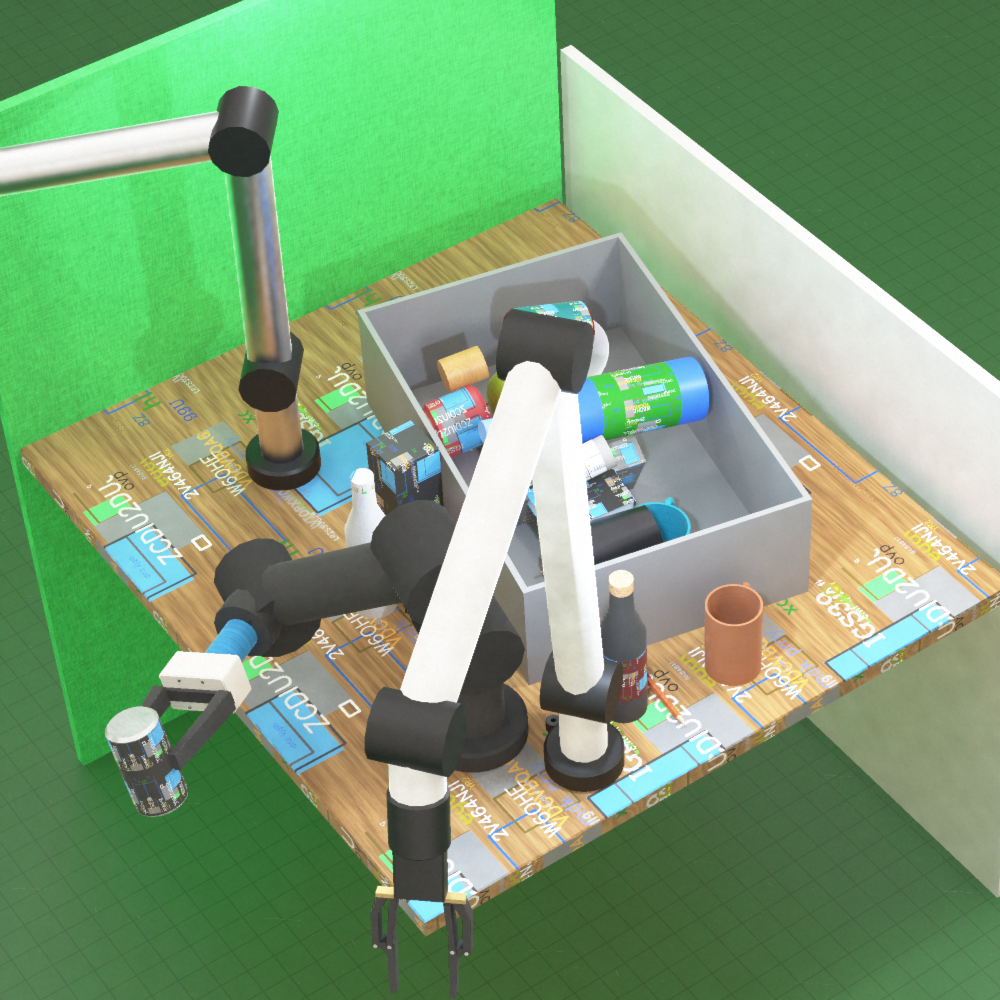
distant one of the pencil at pixel 664,699, the spot at 444,703: pencil at pixel 664,699
deeper object, the cylinder at pixel 463,369 vs the spot at 173,712: spot at 173,712
the cylinder at pixel 463,369 to the pencil at pixel 664,699 straight line (m): 0.59
the mug at pixel 733,634 depth (m): 3.60
the spot at 471,721 depth (m): 3.56
true distance the mug at pixel 733,634 to the jar at pixel 458,419 (m): 0.55
